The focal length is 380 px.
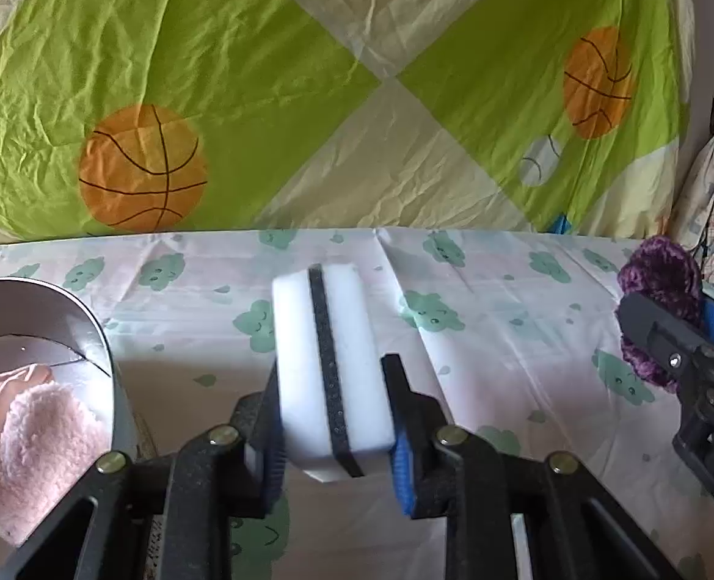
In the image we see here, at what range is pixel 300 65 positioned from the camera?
0.959 feet

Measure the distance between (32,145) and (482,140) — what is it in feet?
1.659

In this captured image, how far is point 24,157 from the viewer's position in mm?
262

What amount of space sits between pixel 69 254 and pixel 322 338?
387mm

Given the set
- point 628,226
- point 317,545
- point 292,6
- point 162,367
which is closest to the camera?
point 317,545

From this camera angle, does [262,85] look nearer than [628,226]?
Yes

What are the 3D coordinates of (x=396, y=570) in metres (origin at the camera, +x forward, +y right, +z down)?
(0.127, 0.019, 0.121)

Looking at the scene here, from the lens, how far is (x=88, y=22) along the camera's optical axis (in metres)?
0.209

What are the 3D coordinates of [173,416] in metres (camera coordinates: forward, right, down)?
(0.187, -0.104, 0.074)

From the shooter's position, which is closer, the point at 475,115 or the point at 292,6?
the point at 292,6

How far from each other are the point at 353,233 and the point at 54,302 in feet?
0.983

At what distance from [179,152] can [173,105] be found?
0.159 feet

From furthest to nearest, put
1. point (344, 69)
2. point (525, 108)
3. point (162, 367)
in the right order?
point (525, 108) > point (344, 69) > point (162, 367)

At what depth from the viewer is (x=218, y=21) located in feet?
0.814

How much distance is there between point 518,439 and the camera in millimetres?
189

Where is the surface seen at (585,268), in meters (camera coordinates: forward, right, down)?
(0.383, 0.271, -0.022)

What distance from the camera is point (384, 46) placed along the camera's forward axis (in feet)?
0.972

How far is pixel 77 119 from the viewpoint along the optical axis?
26.1 centimetres

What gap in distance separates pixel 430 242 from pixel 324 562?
0.335 metres

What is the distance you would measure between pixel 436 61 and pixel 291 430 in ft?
1.195

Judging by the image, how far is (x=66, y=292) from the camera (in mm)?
159

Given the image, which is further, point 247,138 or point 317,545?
point 247,138

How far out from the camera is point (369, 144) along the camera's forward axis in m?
0.367
